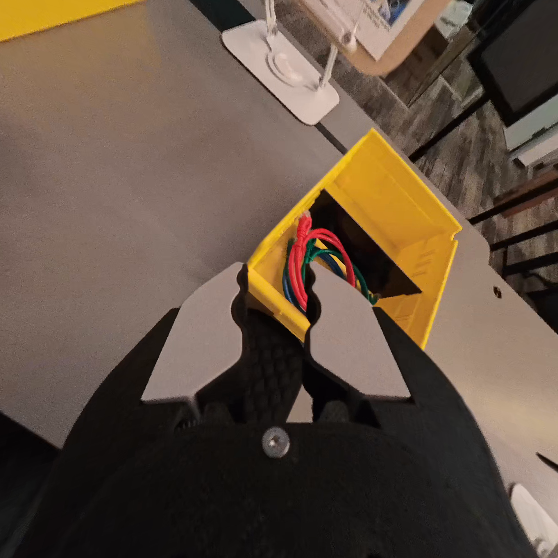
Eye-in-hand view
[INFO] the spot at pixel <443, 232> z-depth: 38.8 centimeters
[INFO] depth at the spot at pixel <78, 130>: 28.0 centimeters
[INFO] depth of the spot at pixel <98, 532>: 3.9 centimeters
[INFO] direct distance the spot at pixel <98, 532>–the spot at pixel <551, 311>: 134.8 centimeters
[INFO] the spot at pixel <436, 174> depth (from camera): 211.1 centimeters
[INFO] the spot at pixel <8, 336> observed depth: 20.6 centimeters
